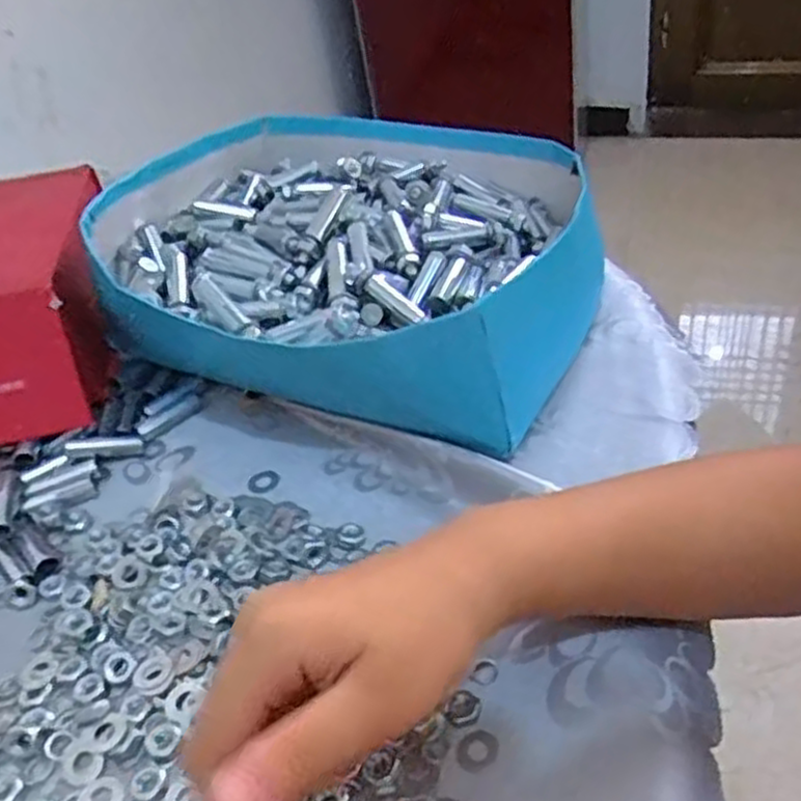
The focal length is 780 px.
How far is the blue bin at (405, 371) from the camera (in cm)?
50.3
